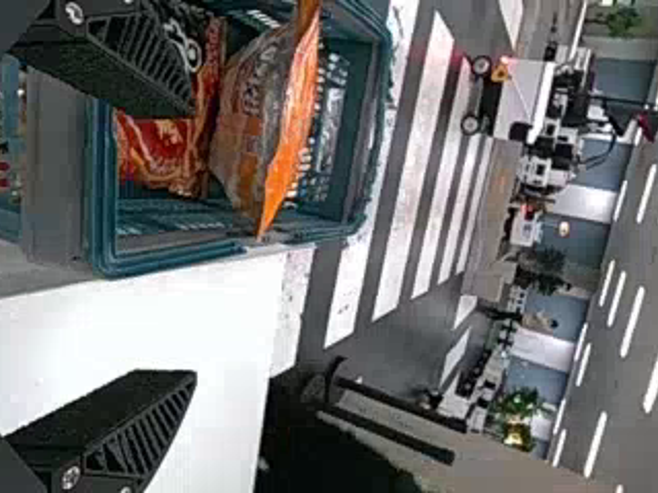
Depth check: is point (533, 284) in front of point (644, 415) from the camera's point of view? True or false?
false
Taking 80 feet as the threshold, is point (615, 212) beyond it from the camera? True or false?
false
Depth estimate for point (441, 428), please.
approx. 9.8 feet
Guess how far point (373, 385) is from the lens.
approx. 12.4 feet
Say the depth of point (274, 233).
approx. 1.2 feet
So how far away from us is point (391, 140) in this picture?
approx. 9.3 feet
